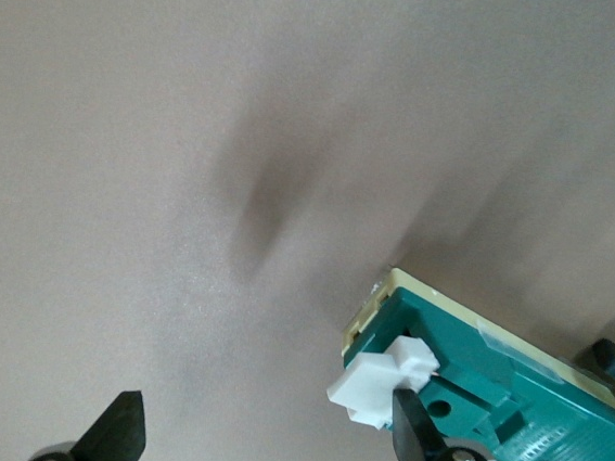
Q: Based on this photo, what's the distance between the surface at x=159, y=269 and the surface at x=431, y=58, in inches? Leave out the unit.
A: 5.7
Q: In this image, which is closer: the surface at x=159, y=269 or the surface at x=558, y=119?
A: surface at x=558, y=119
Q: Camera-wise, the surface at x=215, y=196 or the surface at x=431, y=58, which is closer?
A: surface at x=431, y=58
